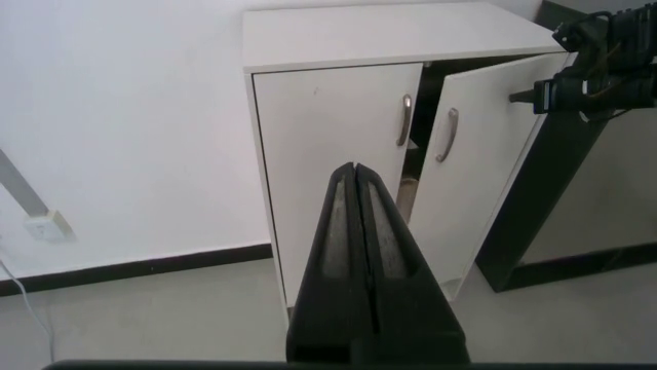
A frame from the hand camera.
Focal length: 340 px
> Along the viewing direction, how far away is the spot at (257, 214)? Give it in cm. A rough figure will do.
106 centimetres.
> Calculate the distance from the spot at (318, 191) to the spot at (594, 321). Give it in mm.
1077 millimetres.
